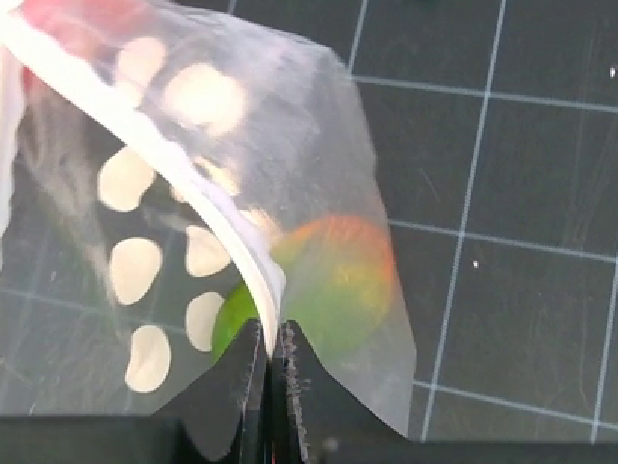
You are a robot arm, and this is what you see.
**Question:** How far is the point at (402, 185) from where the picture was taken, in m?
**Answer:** Approx. 0.439 m.

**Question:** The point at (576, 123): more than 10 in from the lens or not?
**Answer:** Yes.

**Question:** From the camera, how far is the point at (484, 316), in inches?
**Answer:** Approx. 16.1 in.

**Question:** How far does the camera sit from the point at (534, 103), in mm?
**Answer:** Approx. 440 mm.

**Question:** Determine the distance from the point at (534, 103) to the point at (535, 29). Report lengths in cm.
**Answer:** Approx. 5.9 cm.

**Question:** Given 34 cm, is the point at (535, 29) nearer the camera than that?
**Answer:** No.

